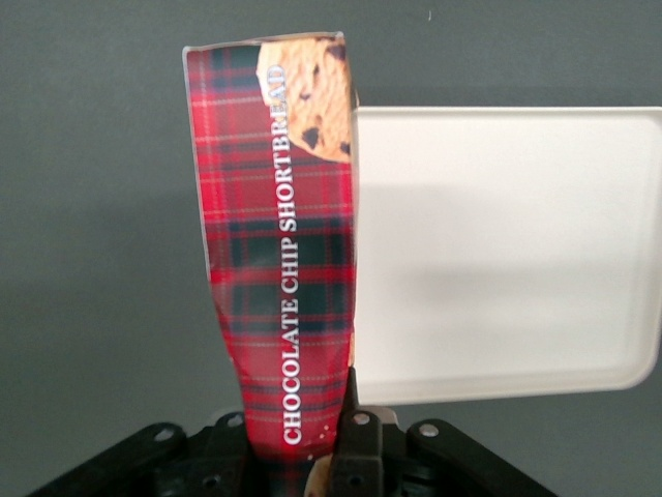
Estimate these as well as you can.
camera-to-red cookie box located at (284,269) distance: 100mm
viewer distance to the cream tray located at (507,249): 376mm
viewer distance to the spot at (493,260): 377mm
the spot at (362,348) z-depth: 385mm
